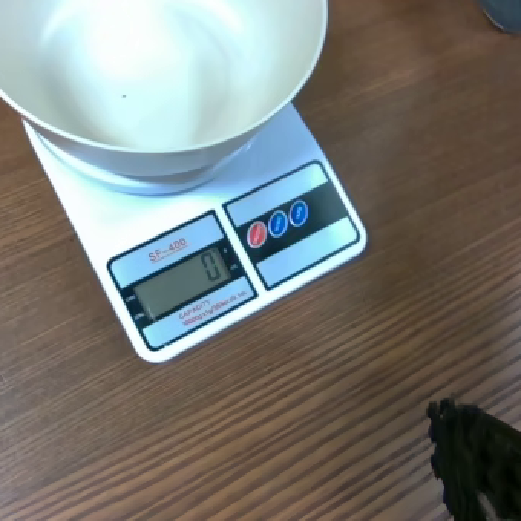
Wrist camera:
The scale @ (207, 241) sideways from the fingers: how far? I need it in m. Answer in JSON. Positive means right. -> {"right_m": -0.004}
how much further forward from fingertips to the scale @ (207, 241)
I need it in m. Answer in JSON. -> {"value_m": 0.182}
